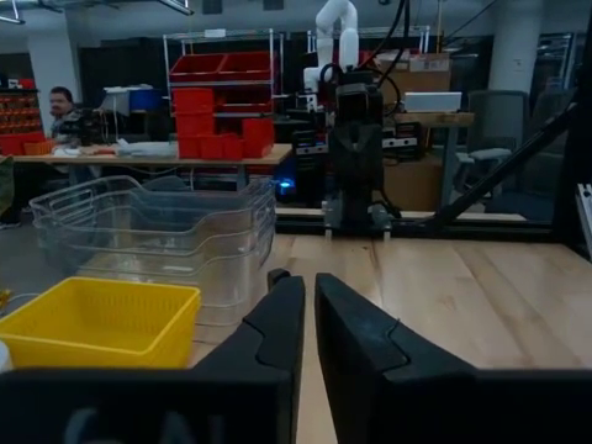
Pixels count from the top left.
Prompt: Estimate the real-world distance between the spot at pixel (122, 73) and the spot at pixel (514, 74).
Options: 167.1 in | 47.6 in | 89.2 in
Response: 167.1 in

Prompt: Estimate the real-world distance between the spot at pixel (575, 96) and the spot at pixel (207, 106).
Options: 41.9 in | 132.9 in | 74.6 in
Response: 74.6 in

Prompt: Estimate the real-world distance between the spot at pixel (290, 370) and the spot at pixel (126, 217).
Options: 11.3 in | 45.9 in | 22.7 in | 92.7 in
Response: 22.7 in

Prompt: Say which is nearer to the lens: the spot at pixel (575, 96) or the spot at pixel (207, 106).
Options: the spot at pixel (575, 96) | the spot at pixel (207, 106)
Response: the spot at pixel (575, 96)

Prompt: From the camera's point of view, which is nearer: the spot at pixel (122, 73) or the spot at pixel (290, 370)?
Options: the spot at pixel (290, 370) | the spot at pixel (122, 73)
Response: the spot at pixel (290, 370)

